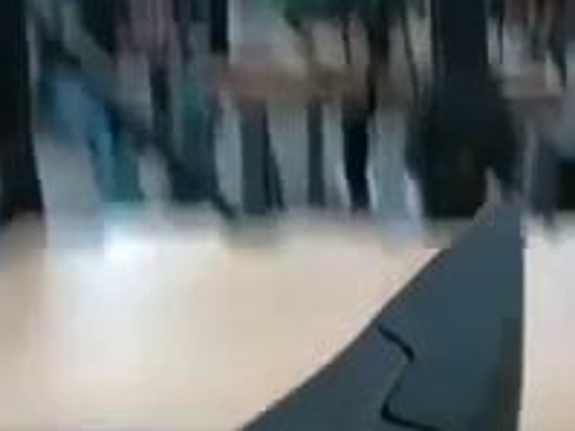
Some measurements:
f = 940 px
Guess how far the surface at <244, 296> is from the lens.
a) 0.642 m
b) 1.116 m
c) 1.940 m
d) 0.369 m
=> d) 0.369 m
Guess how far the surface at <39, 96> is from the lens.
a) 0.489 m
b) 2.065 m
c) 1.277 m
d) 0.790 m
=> d) 0.790 m
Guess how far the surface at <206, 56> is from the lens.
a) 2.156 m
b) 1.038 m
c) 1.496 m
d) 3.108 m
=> a) 2.156 m
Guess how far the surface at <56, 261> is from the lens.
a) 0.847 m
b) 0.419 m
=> b) 0.419 m
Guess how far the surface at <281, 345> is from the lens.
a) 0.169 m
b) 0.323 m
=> b) 0.323 m
